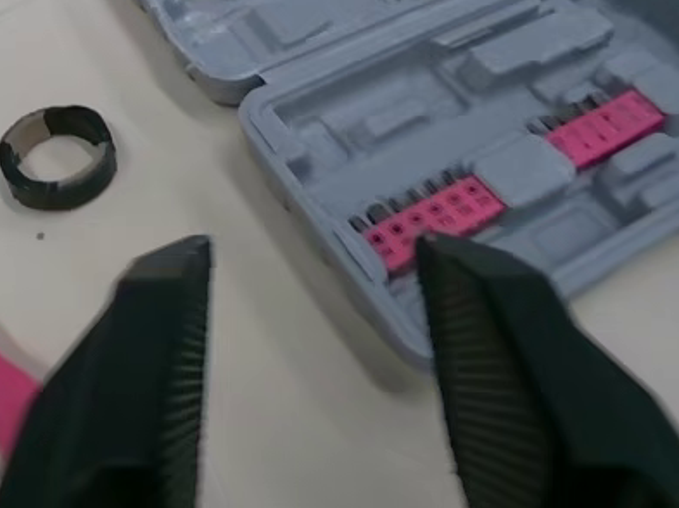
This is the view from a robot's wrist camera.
[request] When the black tape roll is moved to the red block @ (462, 208), does it go right or left in the photo?
[reply] right
[request] In the robot's view, is the black tape roll narrower than 0.02 m? (Y/N)
[reply] N
[request] Across the image, toward the case @ (396, 4), which way does the black tape roll need to go? Left or right?
[reply] right
